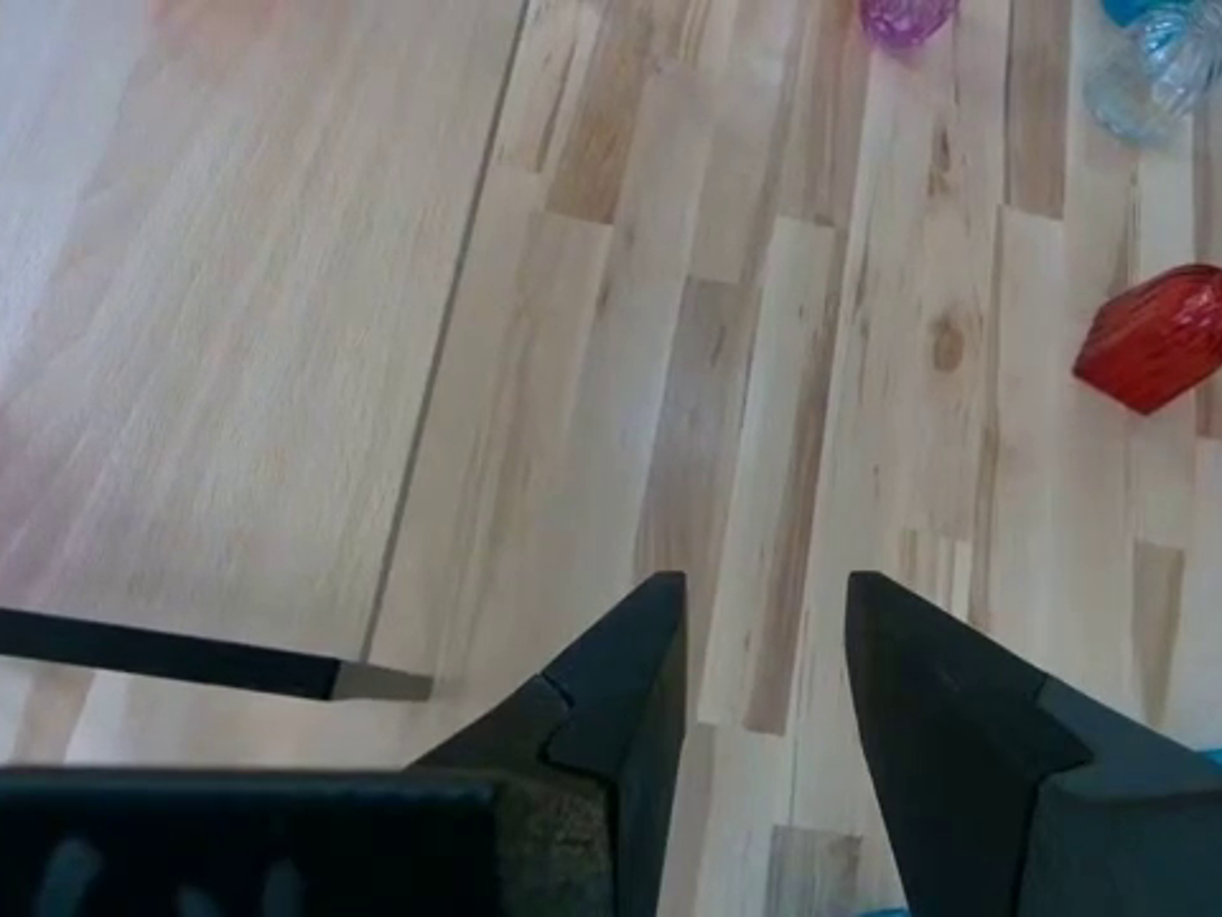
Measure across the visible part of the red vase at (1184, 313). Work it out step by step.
Real size ≈ 5.5 cm
Endpoints: (1162, 277), (1218, 367)
Apparent size = sqrt((1218 - 1162)^2 + (367 - 277)^2) = 106 px
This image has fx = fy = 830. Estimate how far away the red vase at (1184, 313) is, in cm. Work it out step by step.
Distance from the camera = focal length * real size / apparent size = 830 * 5.5 / 106 = 43.1 cm
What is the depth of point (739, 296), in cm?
45.5
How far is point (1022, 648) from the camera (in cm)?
43.0
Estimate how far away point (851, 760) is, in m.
0.402
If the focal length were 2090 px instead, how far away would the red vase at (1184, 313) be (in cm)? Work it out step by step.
Distance from the camera = focal length * real size / apparent size = 2090 * 5.5 / 106 = 108.4 cm
